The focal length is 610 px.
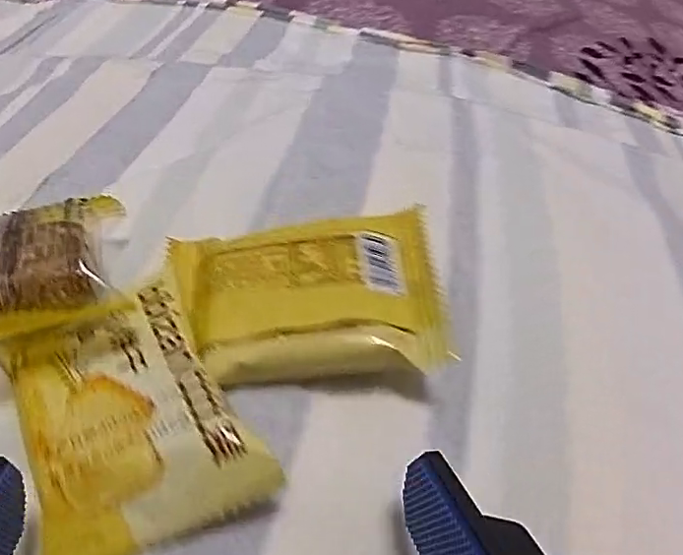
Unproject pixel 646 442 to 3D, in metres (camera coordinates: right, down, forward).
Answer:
(0.090, 0.045, 0.155)

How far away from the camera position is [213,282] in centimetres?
16.0

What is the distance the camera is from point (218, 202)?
0.206m

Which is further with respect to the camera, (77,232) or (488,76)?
(488,76)

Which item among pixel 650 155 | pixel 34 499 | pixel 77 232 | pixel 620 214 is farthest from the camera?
pixel 650 155

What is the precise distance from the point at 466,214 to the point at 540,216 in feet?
0.106

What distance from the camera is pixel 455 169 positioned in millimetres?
240

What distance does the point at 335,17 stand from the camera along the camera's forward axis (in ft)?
1.644

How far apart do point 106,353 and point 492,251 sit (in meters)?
0.130

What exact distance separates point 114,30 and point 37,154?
258 millimetres

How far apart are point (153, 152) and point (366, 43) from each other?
28.1 cm

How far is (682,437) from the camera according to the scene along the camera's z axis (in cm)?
15.7

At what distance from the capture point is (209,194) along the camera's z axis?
209mm

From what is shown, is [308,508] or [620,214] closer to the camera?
[308,508]

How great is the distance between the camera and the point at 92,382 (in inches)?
5.13

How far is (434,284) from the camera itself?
15.6 cm

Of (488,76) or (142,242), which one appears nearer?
(142,242)

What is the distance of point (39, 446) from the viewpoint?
0.119 metres

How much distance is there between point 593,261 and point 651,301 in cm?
2.6

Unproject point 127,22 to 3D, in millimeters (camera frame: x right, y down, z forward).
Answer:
(-166, -212, 442)

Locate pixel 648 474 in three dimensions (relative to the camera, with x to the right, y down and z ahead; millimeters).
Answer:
(88, 52, 147)

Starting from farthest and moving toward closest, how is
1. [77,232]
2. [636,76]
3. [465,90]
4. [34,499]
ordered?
1. [636,76]
2. [465,90]
3. [77,232]
4. [34,499]

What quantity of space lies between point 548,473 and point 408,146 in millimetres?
148
